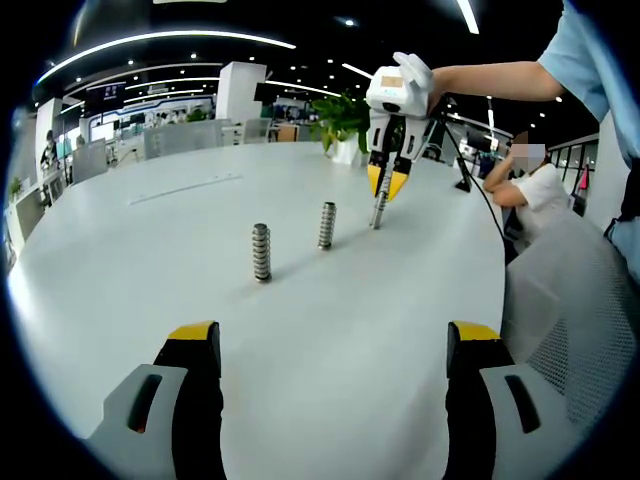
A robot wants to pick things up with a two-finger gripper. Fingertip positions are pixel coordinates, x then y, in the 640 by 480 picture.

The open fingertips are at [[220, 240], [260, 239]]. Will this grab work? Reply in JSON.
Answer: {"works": false, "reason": "misses"}

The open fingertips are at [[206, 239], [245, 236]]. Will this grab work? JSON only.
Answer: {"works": false, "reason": "misses"}

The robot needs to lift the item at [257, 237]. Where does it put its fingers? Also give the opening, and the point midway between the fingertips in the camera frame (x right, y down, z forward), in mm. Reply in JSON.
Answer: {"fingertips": [[239, 257], [285, 253]], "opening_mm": 42, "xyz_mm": [-60, 20, 184]}

